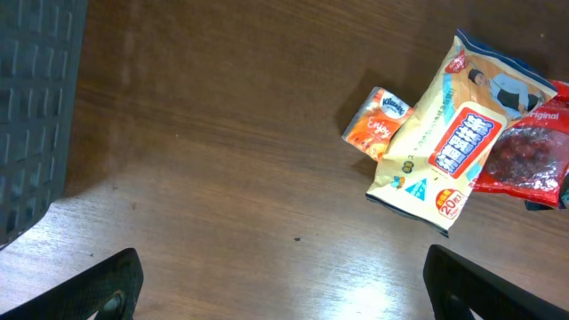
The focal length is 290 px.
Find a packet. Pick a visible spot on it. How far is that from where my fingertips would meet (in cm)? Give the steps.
Where the fingertips would meet: at (283, 262), depth ≈ 9.5 cm
Packet: at (486, 89), depth ≈ 31.4 cm
Ahead = object depth − fingertip depth = 31.4 − 9.5 = 21.9 cm
Right of the fingertips ≈ 22.2 cm
Down from the fingertips ≈ -11.2 cm
Distance = √(ahead² + right² + down²) = √(21.9² + 22.2² + (-11.2)²) = 33.1 cm
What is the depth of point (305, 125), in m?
0.362
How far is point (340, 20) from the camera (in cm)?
34.0
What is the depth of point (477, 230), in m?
0.410
